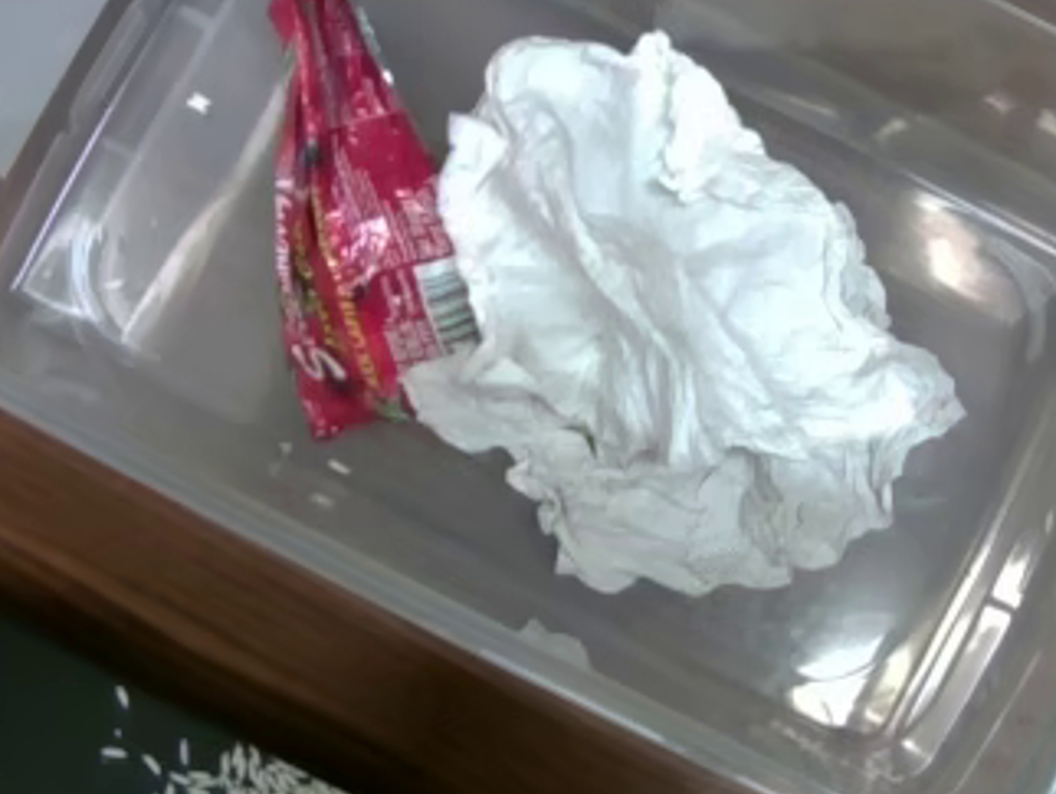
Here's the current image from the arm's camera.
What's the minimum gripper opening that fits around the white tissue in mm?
A grasp on the white tissue requires a jaw opening of about 115 millimetres.
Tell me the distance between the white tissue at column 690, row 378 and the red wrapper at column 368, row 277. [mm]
The Euclidean distance from the white tissue at column 690, row 378 to the red wrapper at column 368, row 277 measures 95 millimetres.
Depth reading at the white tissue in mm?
The white tissue appears at a camera distance of 287 millimetres.
